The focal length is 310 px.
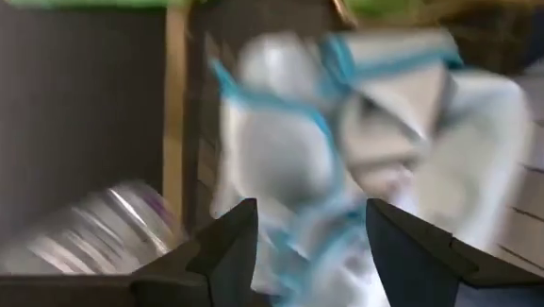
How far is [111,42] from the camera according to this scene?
0.852 feet

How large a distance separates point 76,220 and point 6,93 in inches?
4.82

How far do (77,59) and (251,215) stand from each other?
25.1cm

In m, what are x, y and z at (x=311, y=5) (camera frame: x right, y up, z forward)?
(0.033, 0.123, 0.253)

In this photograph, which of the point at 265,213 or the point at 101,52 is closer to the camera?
the point at 265,213

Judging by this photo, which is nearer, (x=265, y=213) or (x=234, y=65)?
(x=265, y=213)

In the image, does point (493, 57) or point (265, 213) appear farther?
point (493, 57)

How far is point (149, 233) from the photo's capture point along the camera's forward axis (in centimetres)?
26.0

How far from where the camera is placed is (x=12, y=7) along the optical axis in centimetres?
25.4

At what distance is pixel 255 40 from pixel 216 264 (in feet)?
0.753

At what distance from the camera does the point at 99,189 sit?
28.4 centimetres

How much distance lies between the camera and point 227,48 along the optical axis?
0.261m

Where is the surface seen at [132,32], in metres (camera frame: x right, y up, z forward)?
(-0.115, 0.100, 0.258)

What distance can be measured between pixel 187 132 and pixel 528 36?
30.9 cm

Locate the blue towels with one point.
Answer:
(359, 146)

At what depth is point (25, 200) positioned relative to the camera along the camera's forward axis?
0.936 feet

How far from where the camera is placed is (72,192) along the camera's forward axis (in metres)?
0.285

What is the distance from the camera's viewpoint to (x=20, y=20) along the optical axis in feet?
0.840
